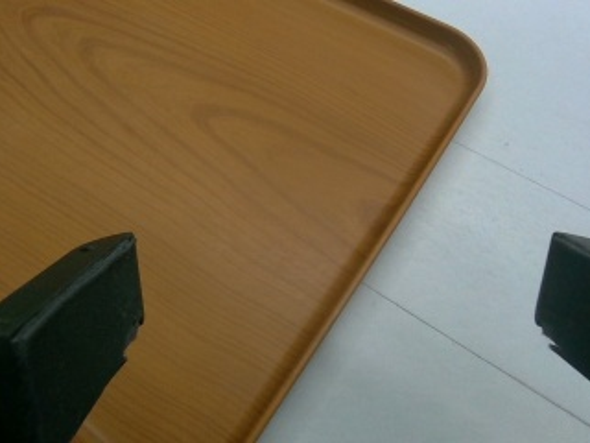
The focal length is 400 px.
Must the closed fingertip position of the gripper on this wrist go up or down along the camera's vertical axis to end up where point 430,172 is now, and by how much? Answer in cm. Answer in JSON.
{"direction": "up", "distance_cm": 3.0}

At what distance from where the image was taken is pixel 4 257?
0.587 ft

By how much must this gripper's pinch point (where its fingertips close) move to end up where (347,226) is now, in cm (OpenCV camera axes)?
(1.4, -0.4, 7.6)

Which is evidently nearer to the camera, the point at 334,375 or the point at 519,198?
the point at 334,375

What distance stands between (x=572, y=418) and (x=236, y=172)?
0.582ft

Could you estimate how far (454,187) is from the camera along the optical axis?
199 millimetres

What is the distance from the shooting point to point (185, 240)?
0.18m

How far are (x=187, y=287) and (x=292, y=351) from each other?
53 millimetres

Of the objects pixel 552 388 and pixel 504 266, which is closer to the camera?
pixel 552 388

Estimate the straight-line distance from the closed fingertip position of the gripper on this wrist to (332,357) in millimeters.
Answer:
72

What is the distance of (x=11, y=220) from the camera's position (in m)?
0.19

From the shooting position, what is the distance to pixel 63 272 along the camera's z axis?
0.07 m

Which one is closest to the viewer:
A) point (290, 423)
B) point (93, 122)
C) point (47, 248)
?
point (290, 423)

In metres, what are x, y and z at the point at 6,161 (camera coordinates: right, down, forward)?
(-0.144, -0.030, 0.200)

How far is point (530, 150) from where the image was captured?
20.9cm

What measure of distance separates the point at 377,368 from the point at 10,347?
13.7 centimetres

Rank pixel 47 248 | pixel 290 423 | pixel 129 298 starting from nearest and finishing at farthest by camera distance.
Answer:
1. pixel 129 298
2. pixel 290 423
3. pixel 47 248

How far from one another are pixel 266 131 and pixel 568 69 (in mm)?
184

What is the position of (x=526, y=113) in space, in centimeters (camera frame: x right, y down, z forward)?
(12.9, -6.0, 22.0)

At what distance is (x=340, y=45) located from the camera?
0.24 metres

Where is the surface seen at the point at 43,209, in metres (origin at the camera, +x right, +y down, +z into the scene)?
(-0.119, -0.006, 0.189)

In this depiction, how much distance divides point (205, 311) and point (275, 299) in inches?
1.18

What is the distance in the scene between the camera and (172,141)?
0.21 m

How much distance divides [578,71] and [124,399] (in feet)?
0.96

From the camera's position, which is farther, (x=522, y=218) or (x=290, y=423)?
(x=522, y=218)

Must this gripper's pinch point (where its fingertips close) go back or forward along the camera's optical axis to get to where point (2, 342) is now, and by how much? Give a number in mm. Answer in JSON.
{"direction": "back", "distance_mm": 59}

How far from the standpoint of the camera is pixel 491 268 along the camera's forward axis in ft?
0.60
